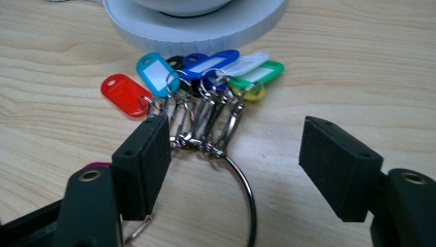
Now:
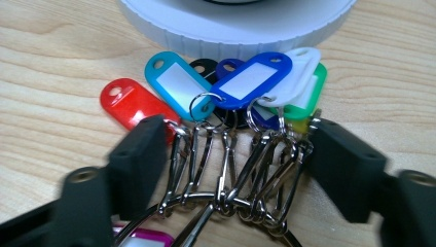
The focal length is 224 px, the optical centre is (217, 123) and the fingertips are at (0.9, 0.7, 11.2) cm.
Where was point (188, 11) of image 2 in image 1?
[160, 24]
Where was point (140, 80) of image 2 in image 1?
[129, 74]
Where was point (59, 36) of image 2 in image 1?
[73, 52]
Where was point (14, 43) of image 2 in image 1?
[43, 59]
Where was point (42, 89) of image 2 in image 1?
[62, 85]
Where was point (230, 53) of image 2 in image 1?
[190, 48]
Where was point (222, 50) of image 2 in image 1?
[184, 47]
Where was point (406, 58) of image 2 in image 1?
[324, 41]
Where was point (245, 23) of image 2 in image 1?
[199, 27]
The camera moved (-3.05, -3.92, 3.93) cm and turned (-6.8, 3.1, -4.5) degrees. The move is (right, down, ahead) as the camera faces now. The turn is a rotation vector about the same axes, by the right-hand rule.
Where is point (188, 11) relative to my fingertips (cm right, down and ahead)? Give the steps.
In image 1: (160, 24)
Lens distortion: small
With the camera's turn undone = (160, 24) rotated by (6.8, -3.1, 4.5) degrees = (152, -17)
Disparity in x = 152 - 188 = -36 px
Pixels from centre = 152 - 217 = -65 px
Depth = (focal length * move right - pixels from centre * move ahead) / disparity = (224 * (-3.05) - (-65) * 3.93) / (-36) = (-683.2 - (-255.45)) / (-36) = -427.75 / (-36) = 11.9 cm
Right of the camera = (x - centre x) * depth / focal length = (188 - 217) * 11.9 / 224 = -1.5 cm
Down from the camera = (y - centre y) * depth / focal length = (11 - 123) * 11.9 / 224 = -6.0 cm
Offset = (right, down, depth) - fingertips = (-1.5, -6.0, 11.9) - (0.9, 0.7, 11.2) = (-2.4, -6.7, 0.7) cm
Would the fingertips close on that exact spot? no
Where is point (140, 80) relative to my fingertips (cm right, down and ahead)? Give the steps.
In image 1: (129, 74)
Lens distortion: small
With the camera's turn undone = (129, 74) rotated by (6.8, -3.1, 4.5) degrees = (117, 36)
Disparity in y = 36 - 80 = -44 px
Pixels from centre = 36 - 123 = -87 px
Depth = (focal length * move down - pixels from centre * move ahead) / disparity = (224 * (-3.92) - (-87) * 3.93) / (-44) = (-878.08 - (-341.91)) / (-44) = -536.17 / (-44) = 12.2 cm
Right of the camera = (x - centre x) * depth / focal length = (140 - 217) * 12.2 / 224 = -4.2 cm
Down from the camera = (y - centre y) * depth / focal length = (80 - 123) * 12.2 / 224 = -2.3 cm
Offset = (right, down, depth) - fingertips = (-4.2, -2.3, 12.2) - (0.9, 0.7, 11.2) = (-5.1, -3.0, 1.0) cm
Would the fingertips close on that exact spot? no
